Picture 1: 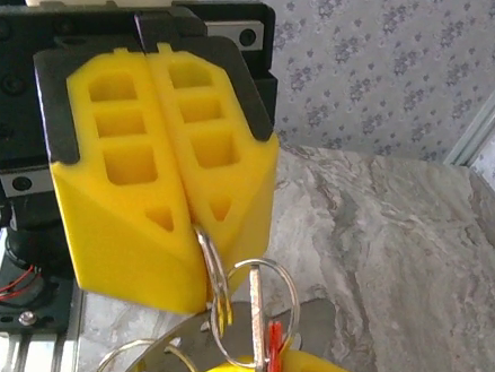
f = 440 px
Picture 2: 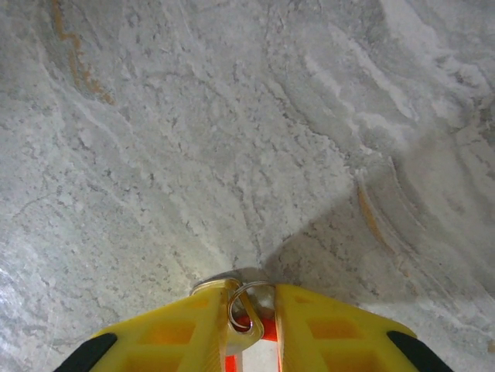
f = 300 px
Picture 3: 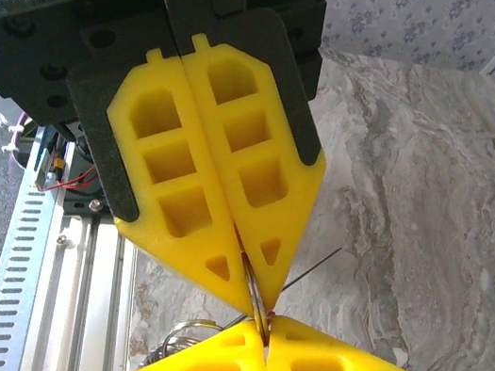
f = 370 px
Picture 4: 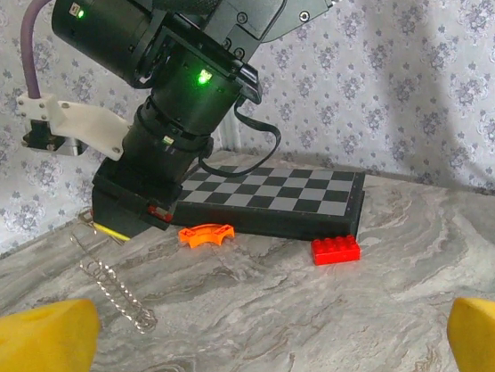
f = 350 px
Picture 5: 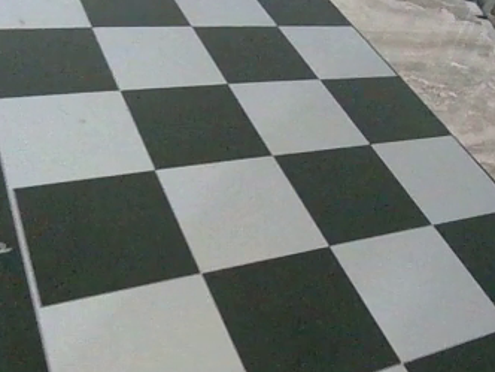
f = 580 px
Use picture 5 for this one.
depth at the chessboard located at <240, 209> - 17.0 centimeters
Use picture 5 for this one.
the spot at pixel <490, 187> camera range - 20.6 centimeters
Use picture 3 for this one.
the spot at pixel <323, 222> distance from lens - 47.3 centimeters
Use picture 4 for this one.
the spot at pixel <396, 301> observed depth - 40.5 centimeters
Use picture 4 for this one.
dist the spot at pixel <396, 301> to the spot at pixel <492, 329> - 37.1 centimeters
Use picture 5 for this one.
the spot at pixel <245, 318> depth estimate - 14.3 centimeters
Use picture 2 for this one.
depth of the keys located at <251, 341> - 9.6 centimeters
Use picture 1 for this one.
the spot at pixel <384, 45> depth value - 73.9 centimeters
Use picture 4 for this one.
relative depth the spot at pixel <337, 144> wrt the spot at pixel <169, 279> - 34.4 centimeters
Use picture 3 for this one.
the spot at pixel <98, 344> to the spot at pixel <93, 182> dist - 17.8 centimeters
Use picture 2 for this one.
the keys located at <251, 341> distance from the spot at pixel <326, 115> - 7.3 centimeters
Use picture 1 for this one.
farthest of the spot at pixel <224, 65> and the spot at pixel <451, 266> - the spot at pixel <451, 266>
